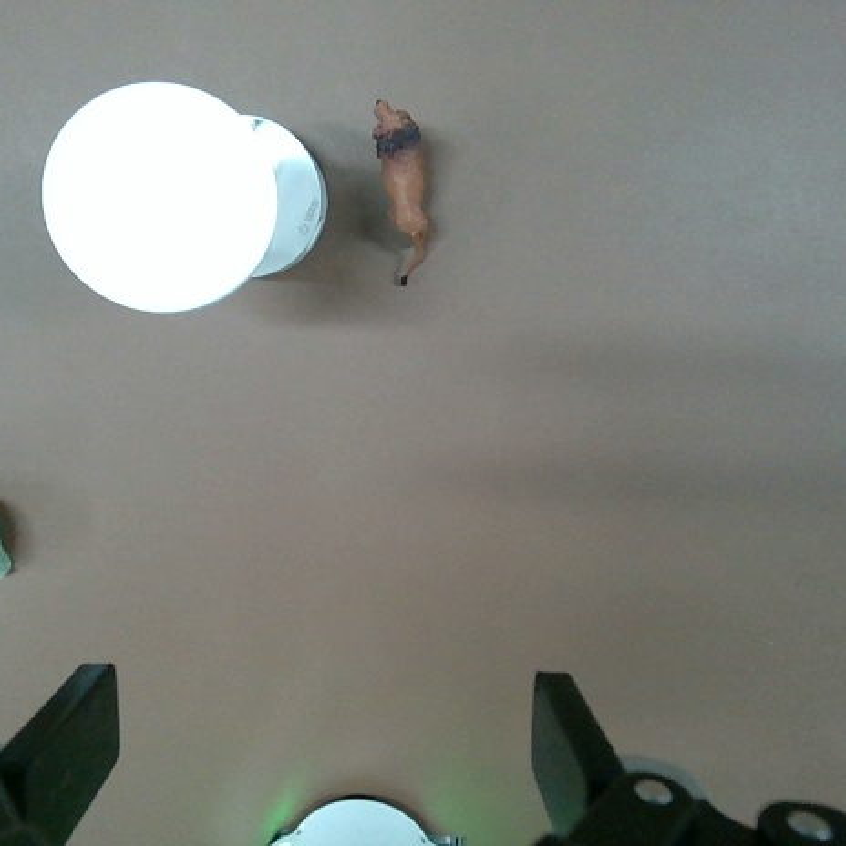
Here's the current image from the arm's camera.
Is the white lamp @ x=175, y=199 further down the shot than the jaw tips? No.
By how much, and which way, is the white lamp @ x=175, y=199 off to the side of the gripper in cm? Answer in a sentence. The horizontal offset in the image from the tool tip to the white lamp @ x=175, y=199 is 8.7 cm to the left.
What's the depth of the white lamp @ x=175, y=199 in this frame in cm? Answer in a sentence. Seen from the camera, the white lamp @ x=175, y=199 lies at a depth of 35.2 cm.
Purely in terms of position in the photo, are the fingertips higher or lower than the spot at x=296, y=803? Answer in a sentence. The fingertips are higher in the photo.
